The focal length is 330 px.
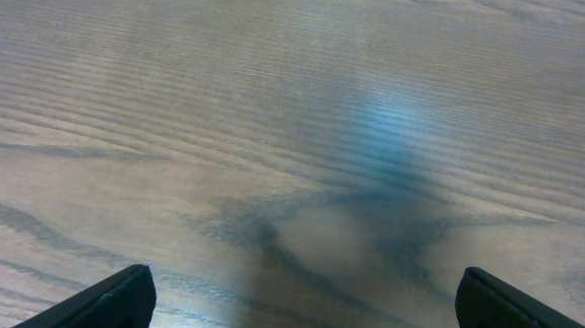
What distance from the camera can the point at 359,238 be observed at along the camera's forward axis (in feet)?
0.641

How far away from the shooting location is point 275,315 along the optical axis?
17.8cm

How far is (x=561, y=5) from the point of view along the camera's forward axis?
0.913 feet

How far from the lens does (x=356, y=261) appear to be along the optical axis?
19.0 centimetres

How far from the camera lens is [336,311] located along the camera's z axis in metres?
0.179

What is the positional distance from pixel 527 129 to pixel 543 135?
0.011m

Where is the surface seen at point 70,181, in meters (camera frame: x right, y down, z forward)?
(-0.140, 0.011, 0.212)

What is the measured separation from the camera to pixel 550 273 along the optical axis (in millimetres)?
186

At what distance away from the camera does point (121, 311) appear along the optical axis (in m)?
0.081

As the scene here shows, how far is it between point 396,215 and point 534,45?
0.193 m

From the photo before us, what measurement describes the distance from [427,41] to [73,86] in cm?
27.1

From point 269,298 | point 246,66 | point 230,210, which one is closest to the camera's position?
point 269,298

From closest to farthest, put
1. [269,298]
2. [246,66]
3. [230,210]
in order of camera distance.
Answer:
[269,298] < [230,210] < [246,66]

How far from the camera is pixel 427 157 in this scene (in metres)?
0.217

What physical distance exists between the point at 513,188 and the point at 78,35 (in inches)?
13.27

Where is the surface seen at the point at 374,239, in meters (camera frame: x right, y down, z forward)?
(0.049, 0.045, 0.195)

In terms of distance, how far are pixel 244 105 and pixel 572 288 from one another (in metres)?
0.231

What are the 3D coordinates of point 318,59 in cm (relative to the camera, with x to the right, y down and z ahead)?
(2.0, -8.0, 25.2)

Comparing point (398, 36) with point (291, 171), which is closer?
point (291, 171)

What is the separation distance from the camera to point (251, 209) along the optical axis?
0.667 ft

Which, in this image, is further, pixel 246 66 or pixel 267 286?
pixel 246 66

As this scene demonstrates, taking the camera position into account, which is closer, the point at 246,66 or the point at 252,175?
the point at 252,175

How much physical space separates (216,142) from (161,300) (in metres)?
0.100
